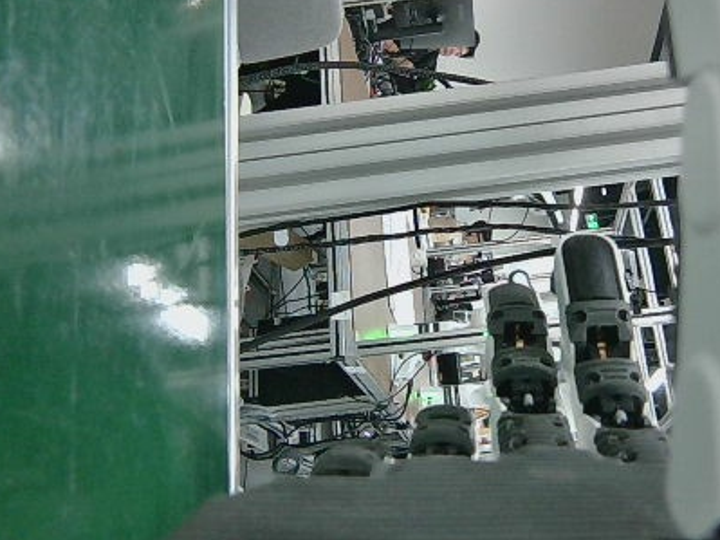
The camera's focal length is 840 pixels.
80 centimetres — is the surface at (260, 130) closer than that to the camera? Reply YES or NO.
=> YES.
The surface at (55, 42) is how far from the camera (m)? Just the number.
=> 0.202
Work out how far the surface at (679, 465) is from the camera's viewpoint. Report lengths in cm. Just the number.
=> 7.6
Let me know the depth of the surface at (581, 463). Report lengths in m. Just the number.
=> 0.098
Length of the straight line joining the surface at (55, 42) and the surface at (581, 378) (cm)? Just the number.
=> 15.8
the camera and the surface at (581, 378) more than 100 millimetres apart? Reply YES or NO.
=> YES.
